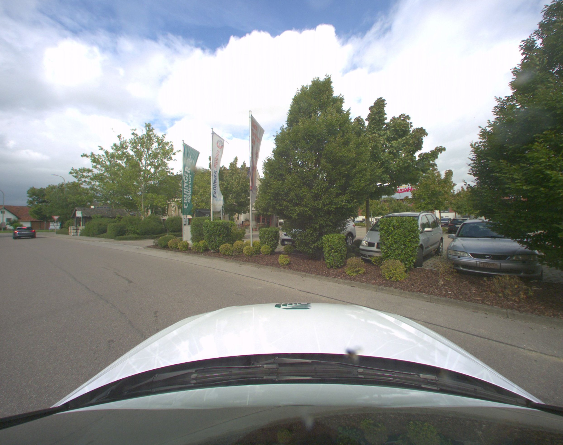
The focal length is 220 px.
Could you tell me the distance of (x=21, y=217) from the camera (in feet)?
236

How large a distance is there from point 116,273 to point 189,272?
243cm

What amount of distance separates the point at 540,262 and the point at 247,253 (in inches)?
313

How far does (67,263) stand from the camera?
982 cm

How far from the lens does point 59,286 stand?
237 inches

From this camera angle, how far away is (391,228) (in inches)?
216

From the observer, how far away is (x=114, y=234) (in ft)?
70.5

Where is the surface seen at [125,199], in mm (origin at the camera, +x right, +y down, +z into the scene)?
(-31769, -4643, 45991)

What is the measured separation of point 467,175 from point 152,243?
19.7 metres

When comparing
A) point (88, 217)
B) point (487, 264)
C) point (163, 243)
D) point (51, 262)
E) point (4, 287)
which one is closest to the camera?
point (487, 264)

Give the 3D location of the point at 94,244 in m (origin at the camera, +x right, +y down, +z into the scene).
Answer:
(-15.71, 1.82, 19.14)

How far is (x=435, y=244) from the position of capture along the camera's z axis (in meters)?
7.70

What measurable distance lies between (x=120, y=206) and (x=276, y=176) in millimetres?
44363

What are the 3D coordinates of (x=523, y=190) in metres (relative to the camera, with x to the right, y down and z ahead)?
(3.48, -0.46, 3.00)

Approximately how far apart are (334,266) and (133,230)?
72.6 feet

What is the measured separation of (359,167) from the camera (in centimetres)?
630

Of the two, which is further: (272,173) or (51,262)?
(51,262)

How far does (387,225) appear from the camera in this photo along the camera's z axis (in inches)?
220

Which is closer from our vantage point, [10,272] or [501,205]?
[501,205]

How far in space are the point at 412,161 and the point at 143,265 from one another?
11.1 m

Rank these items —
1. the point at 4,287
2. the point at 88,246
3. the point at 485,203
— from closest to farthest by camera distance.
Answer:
1. the point at 485,203
2. the point at 4,287
3. the point at 88,246

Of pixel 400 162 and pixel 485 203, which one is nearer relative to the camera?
pixel 485 203

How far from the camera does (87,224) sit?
26765 mm
